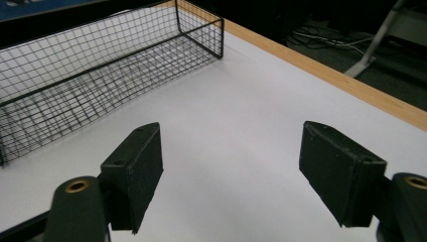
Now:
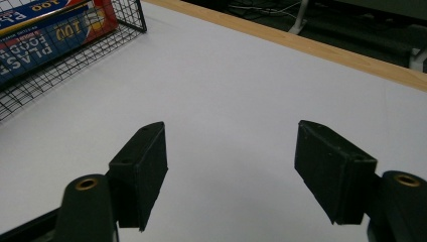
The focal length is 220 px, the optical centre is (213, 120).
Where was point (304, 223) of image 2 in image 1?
out of view
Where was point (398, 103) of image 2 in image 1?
out of view
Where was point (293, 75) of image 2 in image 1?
[350, 121]
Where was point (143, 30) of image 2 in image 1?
[220, 57]
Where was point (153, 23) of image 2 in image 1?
[229, 51]
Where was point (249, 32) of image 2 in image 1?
[313, 72]
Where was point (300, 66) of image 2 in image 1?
[359, 114]
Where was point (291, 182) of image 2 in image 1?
[330, 220]
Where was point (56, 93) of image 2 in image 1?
[146, 98]
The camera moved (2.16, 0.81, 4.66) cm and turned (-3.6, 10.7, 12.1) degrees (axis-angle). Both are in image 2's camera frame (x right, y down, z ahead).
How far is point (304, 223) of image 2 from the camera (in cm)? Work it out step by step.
Match in image 1: out of view, so can't triangulate
Depth ≈ 18.7 cm
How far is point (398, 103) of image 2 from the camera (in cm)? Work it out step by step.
Match in image 1: out of view, so can't triangulate
Depth ≈ 27.1 cm
